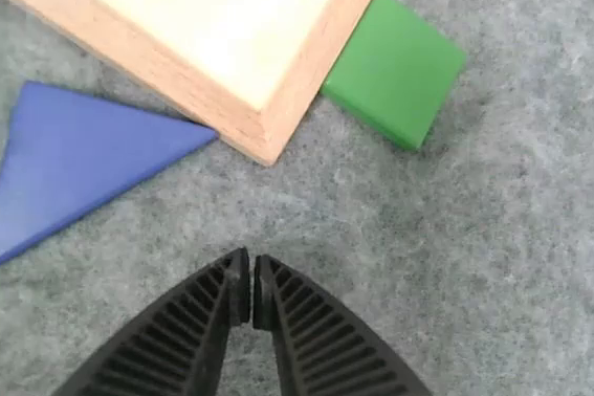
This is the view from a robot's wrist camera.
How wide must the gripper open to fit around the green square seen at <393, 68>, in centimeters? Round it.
3
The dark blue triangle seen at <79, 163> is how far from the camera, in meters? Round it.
0.11
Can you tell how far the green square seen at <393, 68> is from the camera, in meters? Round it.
0.14
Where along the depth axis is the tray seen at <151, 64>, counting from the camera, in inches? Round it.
5
